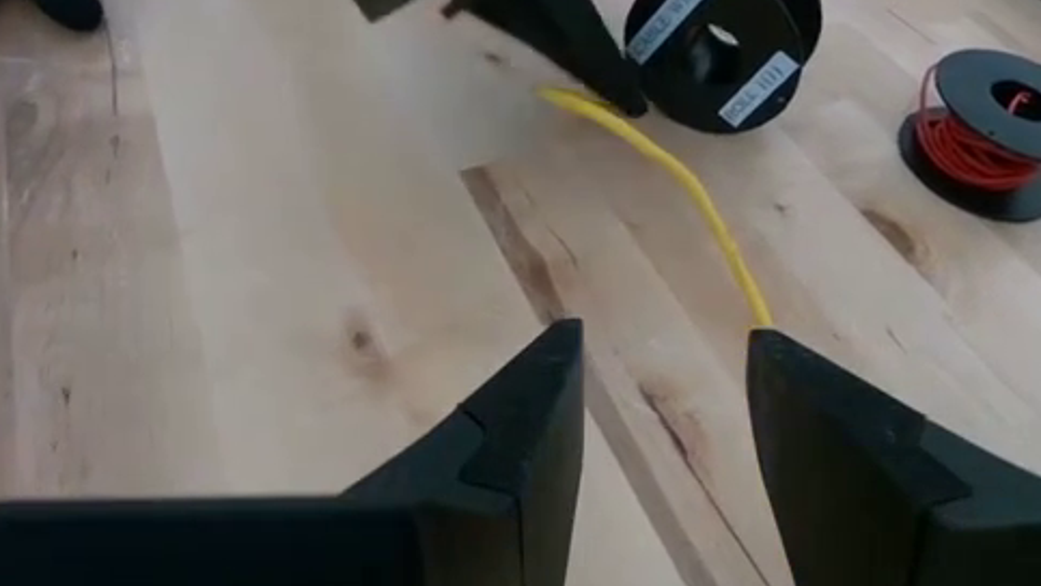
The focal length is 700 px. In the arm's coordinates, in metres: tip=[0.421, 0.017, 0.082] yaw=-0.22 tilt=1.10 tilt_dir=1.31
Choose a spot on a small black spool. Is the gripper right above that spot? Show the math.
Small black spool: at (723, 22)
Spot straight below the gripper: (621, 544)
Error right in the image ≈ 0.033 m
Error up in the image ≈ 0.161 m
Image right, in the arm's axes = (cos(yaw), sin(yaw)) = (cos(-0.22), sin(-0.22)) = (0.976, -0.218)
Image up, in the arm's axes = (-sin(yaw), cos(yaw)) = (0.218, 0.976)
Move = error right * image right + error up * image up = 0.033 * (0.976, -0.218) + 0.161 * (0.218, 0.976) = (0.067, 0.150) m
Target = tip + move = (0.421, 0.017) + (0.067, 0.150) = (0.488, 0.167) m
Distance to move = sqrt(0.067^2 + 0.150^2) = 0.164 m
Lined up (within 0.02 m)? 0.164 >= 0.02, so no
